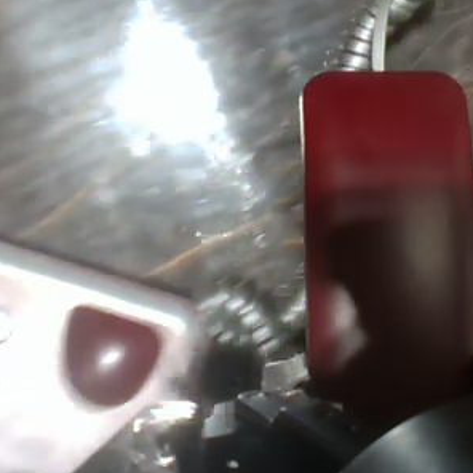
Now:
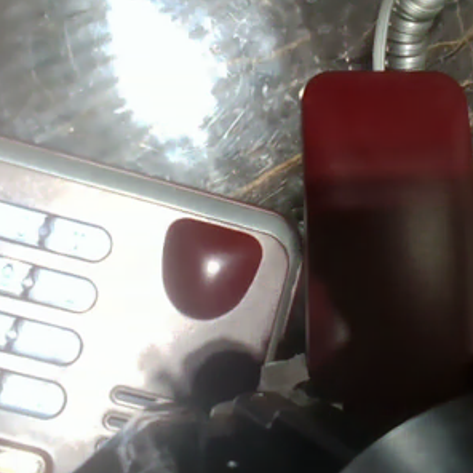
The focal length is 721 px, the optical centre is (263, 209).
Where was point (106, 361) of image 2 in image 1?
[2, 445]
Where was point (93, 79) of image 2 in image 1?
[6, 151]
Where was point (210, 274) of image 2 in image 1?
[106, 364]
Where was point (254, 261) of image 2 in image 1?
[150, 353]
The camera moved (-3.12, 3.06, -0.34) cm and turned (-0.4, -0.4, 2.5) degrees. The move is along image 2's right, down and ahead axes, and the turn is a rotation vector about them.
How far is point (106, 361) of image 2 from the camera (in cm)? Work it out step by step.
Same point in image 1: (2, 445)
Lens distortion: small
Corrected for the turn = (2, 445) rotated by (0.4, 0.4, -2.5) degrees = (19, 450)
Parallax in y = 450 - 361 = 89 px
Pixels from centre = 450 - 209 = 241 px
Depth = (focal length · move down - pixels from centre · move ahead) / parallax = (721 · 3.06 - 241 · (-0.34)) / 89 = (2206.26 - (-81.94)) / 89 = 2288.2 / 89 = 25.7 cm
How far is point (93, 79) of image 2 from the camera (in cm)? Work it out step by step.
Same point in image 1: (6, 151)
Lens distortion: small
Corrected for the turn = (6, 151) rotated by (0.4, 0.4, -2.5) degrees = (9, 157)
Parallax in x = 9 - 93 = -84 px
Pixels from centre = 9 - 263 = -254 px
Depth = (focal length · move right - pixels from centre · move ahead) / parallax = (721 · (-3.12) - (-254) · (-0.34)) / (-84) = (-2249.52 - 86.36) / (-84) = -2335.88 / (-84) = 27.8 cm
